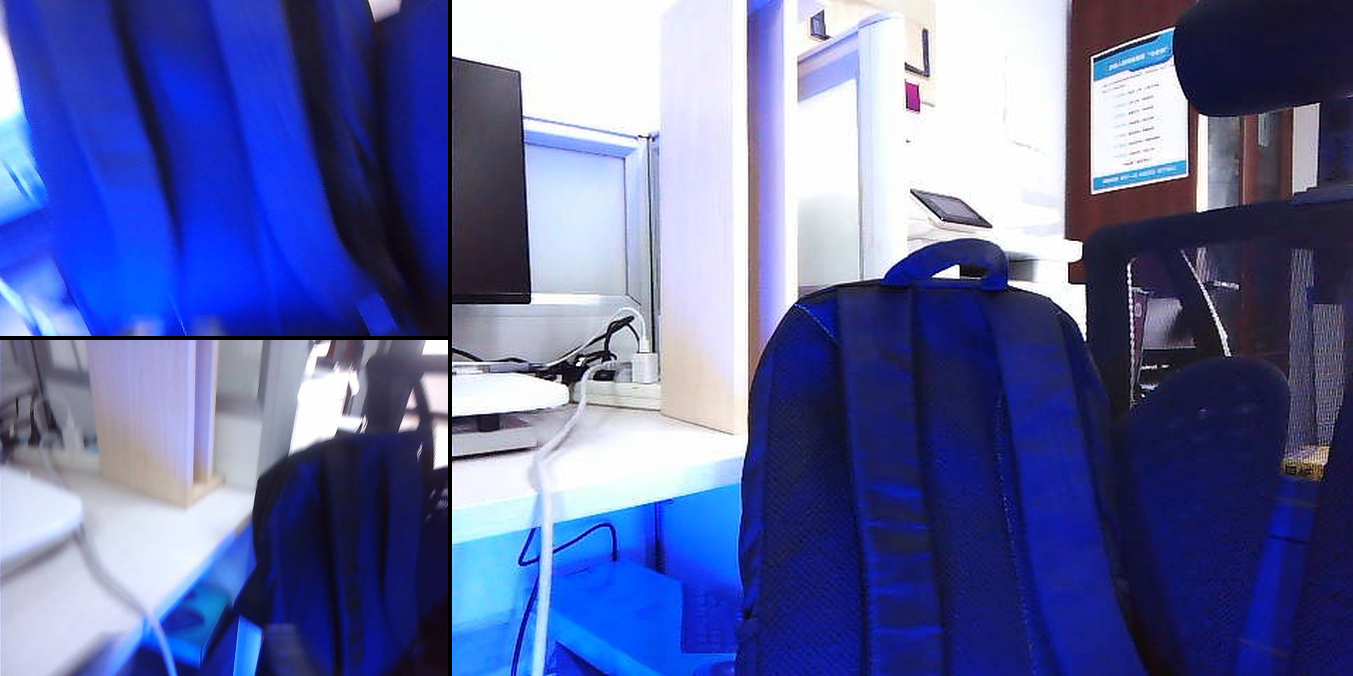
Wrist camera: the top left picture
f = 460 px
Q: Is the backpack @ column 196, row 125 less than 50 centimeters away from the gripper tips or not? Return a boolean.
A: True
